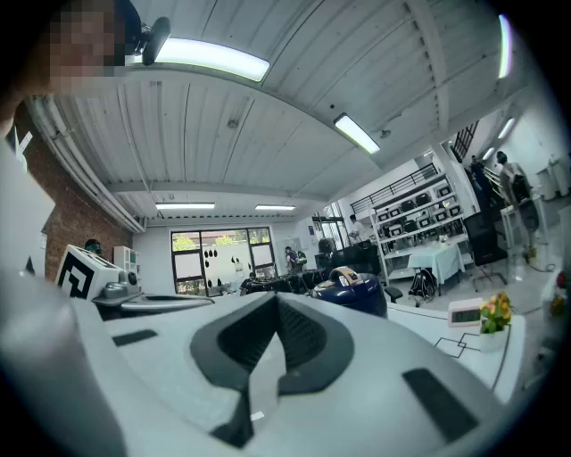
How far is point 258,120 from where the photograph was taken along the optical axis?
57.47 inches

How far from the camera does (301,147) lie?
2086mm

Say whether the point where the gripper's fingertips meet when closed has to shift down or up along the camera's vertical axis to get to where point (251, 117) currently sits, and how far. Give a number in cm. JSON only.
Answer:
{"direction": "up", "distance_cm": 143.8}

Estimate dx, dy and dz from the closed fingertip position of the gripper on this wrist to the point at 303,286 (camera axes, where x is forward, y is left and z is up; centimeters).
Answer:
(185.1, -40.7, -86.2)

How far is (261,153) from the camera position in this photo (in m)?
2.055

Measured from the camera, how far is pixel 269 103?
1.149 meters

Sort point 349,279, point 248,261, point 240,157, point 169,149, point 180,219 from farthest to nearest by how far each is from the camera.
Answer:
point 248,261 > point 180,219 > point 240,157 > point 169,149 > point 349,279

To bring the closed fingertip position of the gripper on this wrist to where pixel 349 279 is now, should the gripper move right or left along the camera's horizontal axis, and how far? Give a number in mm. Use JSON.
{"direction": "right", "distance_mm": 239}

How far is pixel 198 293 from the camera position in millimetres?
3575

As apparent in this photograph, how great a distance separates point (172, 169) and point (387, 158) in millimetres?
4645

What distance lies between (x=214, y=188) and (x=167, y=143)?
1.259 m

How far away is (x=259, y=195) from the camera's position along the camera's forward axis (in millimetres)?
3119

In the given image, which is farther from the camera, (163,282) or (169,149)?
(163,282)

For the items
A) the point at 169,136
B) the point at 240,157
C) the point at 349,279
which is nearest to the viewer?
the point at 349,279

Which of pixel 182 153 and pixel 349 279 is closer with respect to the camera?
pixel 349 279

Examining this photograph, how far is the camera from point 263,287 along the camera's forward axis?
1.730 m

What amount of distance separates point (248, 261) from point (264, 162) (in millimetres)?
3448

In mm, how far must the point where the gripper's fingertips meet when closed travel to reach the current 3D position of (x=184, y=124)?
2069

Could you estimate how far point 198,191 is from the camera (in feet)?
7.737

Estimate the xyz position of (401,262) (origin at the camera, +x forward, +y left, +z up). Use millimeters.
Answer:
(2738, -3221, -921)

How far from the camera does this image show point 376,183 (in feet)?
21.101

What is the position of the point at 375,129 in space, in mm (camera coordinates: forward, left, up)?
(1757, -1717, 1727)

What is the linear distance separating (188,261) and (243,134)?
3.858 meters

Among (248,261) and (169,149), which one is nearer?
(169,149)

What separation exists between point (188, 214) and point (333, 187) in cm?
434.5

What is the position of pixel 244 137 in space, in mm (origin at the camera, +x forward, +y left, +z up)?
(1680, 467, 1292)

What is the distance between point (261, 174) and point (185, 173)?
146.2 centimetres
